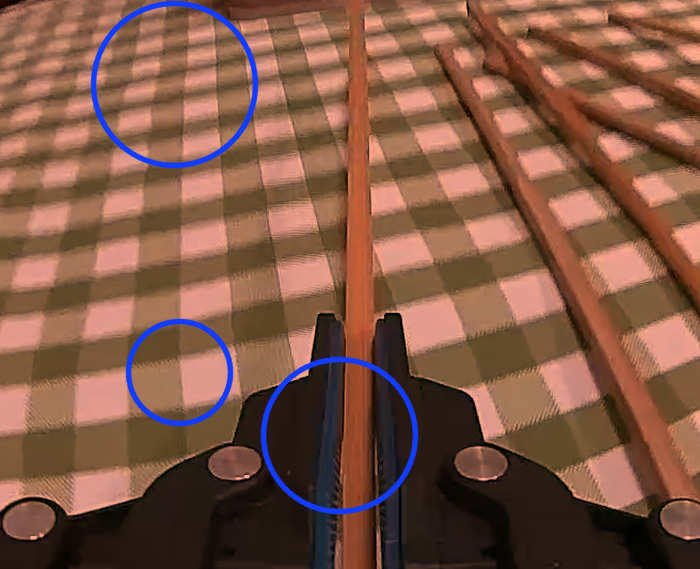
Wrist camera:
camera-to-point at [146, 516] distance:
6.9 cm.
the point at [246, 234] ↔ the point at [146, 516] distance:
14.0 cm.
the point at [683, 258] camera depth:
16.9 cm.
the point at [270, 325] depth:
17.5 cm.
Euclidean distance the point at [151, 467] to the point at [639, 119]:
20.8 cm.
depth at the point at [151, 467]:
14.5 cm.
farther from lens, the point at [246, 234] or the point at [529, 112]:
The point at [529, 112].
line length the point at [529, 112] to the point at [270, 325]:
13.5 cm.
